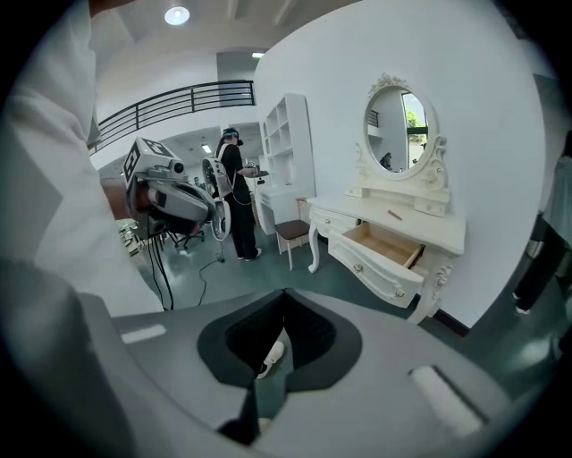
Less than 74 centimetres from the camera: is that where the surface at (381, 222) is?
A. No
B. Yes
B
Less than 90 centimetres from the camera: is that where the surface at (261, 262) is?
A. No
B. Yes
A
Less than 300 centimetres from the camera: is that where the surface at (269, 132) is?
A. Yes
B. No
A
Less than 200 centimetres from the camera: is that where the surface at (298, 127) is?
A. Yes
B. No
A
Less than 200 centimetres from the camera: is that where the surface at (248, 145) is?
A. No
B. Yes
A
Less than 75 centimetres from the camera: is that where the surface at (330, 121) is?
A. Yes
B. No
B
